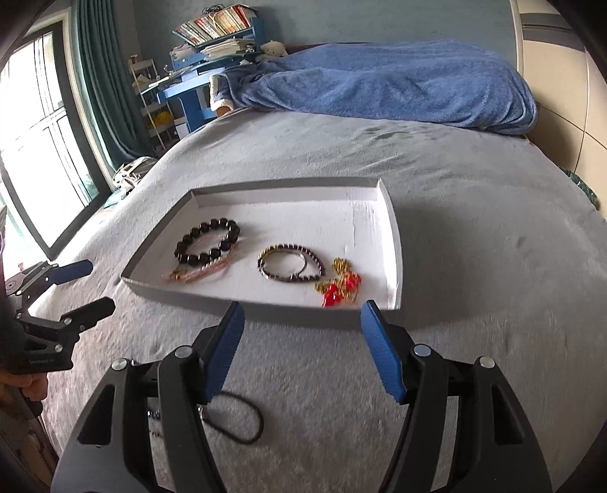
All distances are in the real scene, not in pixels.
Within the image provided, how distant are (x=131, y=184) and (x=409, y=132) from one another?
1.601 m

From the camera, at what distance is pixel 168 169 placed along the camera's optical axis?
521 mm

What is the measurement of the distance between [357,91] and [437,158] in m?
0.500

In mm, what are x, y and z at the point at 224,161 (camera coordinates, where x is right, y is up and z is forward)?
(-179, 206, 505)

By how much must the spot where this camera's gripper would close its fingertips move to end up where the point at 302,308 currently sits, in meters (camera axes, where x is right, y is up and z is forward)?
(0.000, -0.007, 0.036)

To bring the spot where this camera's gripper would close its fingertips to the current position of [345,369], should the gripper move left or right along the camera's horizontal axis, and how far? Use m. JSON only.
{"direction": "right", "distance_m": 0.033}

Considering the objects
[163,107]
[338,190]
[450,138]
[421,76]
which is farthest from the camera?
[163,107]

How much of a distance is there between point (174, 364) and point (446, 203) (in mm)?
361

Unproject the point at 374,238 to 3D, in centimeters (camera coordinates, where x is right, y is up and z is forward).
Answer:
(8.2, 1.2, 25.3)

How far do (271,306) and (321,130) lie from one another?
561mm

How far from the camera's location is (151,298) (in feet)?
0.737

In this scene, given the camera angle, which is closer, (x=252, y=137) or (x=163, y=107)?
(x=252, y=137)

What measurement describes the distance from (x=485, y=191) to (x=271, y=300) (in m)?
0.391

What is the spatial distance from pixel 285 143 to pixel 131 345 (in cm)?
52.0

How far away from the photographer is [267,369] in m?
0.167

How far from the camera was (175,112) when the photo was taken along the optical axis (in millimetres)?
1667

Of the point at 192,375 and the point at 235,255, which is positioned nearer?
the point at 192,375

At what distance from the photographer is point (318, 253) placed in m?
0.249

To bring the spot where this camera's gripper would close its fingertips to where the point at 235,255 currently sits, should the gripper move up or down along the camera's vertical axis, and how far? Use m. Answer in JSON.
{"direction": "up", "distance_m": 0.029}

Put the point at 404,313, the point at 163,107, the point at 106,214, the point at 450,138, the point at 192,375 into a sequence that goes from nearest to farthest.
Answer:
the point at 192,375, the point at 404,313, the point at 450,138, the point at 106,214, the point at 163,107

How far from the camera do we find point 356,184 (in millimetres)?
292

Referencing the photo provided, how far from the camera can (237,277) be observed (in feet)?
0.790

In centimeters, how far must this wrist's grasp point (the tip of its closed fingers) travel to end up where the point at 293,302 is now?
8.2

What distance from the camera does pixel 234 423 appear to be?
13.4 centimetres

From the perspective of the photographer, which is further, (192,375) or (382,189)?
(382,189)

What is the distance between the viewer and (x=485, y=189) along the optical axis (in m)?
0.309

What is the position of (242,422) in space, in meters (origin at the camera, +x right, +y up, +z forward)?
(-0.043, -0.129, 0.135)
